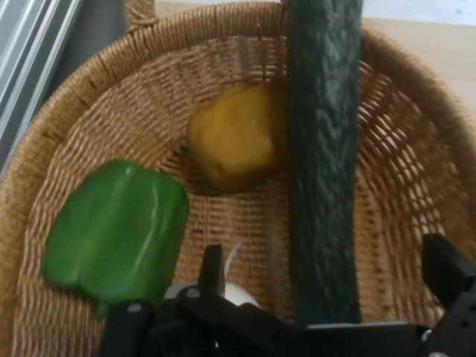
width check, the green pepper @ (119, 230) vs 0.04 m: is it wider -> Yes
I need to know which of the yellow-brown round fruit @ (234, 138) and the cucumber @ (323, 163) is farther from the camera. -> The yellow-brown round fruit
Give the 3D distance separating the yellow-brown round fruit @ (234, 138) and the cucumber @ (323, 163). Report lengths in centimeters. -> 6.8 cm
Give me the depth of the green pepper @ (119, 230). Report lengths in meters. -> 0.241 m
